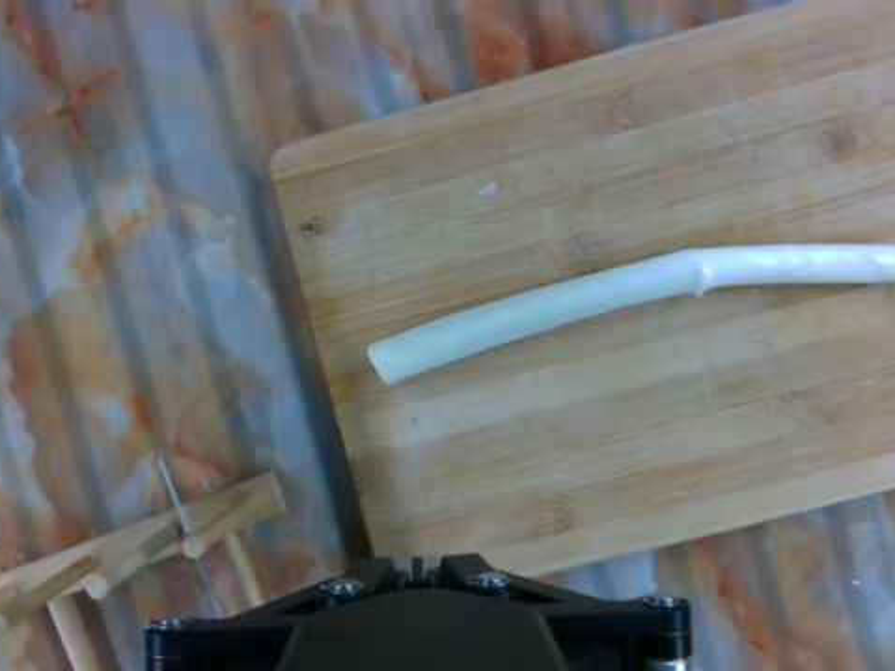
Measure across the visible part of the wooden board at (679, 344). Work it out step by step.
Physical span ≈ 23.6 cm
Endpoints: (607, 56), (726, 527)
Apparent span = √((726 − 607)² + (527 − 56)²) = 486 px
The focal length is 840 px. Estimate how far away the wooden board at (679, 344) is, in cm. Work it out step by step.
Depth = focal length × physical span ÷ apparent span = 840 × 23.6 ÷ 486 = 40.8 cm
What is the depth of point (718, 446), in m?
0.411
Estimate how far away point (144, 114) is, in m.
0.433
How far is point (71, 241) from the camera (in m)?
0.437
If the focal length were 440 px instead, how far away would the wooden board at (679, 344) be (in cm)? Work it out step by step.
Depth = focal length × physical span ÷ apparent span = 440 × 23.6 ÷ 486 = 21.4 cm
